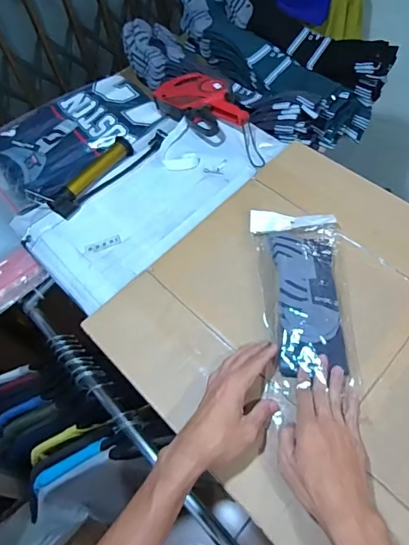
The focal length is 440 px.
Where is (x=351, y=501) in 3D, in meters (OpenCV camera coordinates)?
(0.151, 0.227, 0.467)

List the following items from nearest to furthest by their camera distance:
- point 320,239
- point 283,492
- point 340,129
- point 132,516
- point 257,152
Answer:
1. point 132,516
2. point 283,492
3. point 320,239
4. point 257,152
5. point 340,129

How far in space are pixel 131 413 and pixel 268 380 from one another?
290 mm

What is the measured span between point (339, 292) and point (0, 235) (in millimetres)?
711

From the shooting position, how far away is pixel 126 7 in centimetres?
180.4

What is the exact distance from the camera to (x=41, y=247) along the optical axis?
754mm

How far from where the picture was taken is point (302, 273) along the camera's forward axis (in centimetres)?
61.8

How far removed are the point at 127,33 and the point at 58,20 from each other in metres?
0.946

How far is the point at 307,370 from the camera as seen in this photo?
563 mm

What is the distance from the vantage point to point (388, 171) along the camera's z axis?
169.1 centimetres

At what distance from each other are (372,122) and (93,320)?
143.9cm

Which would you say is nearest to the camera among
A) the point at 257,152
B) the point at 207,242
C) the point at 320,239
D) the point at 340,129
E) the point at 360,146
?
the point at 320,239

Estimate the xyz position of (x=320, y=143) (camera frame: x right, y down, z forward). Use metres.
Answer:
(0.267, -0.301, 0.952)

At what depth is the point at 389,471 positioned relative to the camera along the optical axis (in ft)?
1.744

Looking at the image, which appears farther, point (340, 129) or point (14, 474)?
point (14, 474)

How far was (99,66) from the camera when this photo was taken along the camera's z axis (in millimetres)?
1931

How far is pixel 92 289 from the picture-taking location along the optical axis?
0.704 metres

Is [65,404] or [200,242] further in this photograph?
[65,404]

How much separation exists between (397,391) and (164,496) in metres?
0.314

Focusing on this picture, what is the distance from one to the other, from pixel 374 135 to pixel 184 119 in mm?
1114

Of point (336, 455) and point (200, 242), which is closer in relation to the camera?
point (336, 455)

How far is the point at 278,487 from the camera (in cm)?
54.1

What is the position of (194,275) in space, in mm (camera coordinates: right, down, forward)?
(-14, 0, 696)
